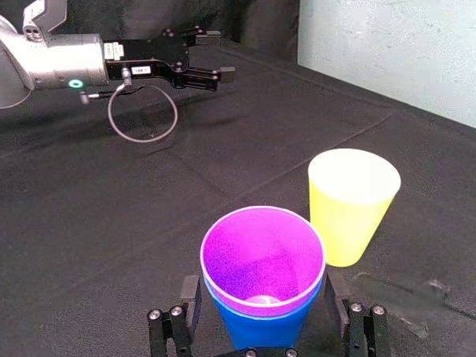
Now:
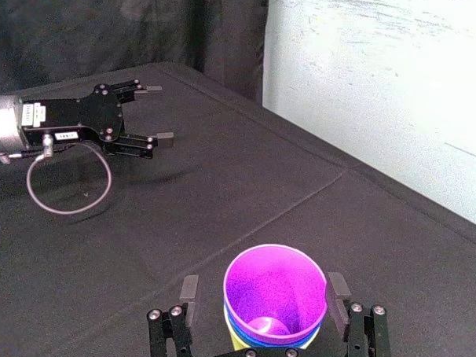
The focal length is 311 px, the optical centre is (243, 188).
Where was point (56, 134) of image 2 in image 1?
[132, 68]
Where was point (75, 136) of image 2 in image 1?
[148, 71]
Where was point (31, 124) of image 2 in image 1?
[113, 58]
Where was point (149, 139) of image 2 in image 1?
[214, 72]
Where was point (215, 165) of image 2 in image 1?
[266, 111]
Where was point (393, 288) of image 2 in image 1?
[453, 198]
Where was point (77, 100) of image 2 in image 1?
[148, 40]
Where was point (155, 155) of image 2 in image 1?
[208, 106]
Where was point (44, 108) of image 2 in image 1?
[121, 46]
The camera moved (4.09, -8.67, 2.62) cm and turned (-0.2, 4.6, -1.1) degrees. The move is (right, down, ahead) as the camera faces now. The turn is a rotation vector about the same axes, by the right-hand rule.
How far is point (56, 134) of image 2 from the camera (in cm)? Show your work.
Same point in image 1: (132, 68)
Lens distortion: small
Without the rotation = (132, 68) rotated by (0.2, -4.6, 1.1) degrees = (105, 60)
Parallax in y = 60 - 134 = -74 px
Pixels from centre = 60 - 188 = -128 px
Depth = (focal length × move down - pixels from centre × move ahead) / parallax = (311 × (-8.67) - (-128) × 2.62) / (-74) = (-2696.37 - (-335.36)) / (-74) = -2361.01 / (-74) = 31.9 cm
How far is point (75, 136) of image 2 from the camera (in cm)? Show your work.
Same point in image 1: (148, 71)
Lens distortion: small
Without the rotation = (148, 71) rotated by (0.2, -4.6, 1.1) degrees = (122, 64)
Parallax in y = 64 - 136 = -72 px
Pixels from centre = 64 - 188 = -124 px
Depth = (focal length × move down - pixels from centre × move ahead) / parallax = (311 × (-8.67) - (-124) × 2.62) / (-72) = (-2696.37 - (-324.88)) / (-72) = -2371.49 / (-72) = 32.9 cm
